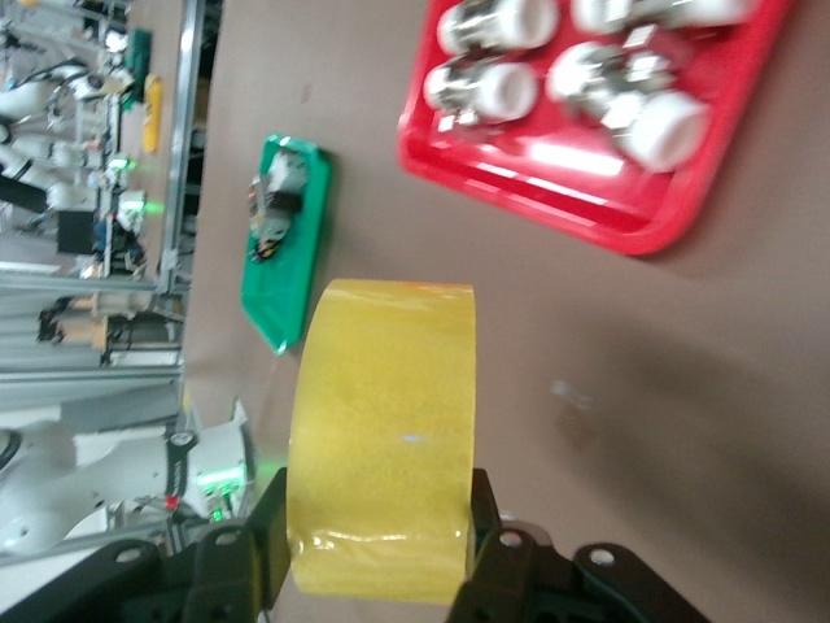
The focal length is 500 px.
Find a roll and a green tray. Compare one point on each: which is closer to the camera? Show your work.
Roll: pixel (384, 403), depth ≈ 14.0 cm
Green tray: pixel (278, 282), depth ≈ 90.2 cm
Depths: 14.0 < 90.2
Closer to the camera: roll
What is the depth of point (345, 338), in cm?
15.2
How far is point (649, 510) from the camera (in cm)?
32.4
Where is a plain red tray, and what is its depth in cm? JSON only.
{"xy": [546, 168], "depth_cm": 40.0}
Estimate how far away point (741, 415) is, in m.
0.28
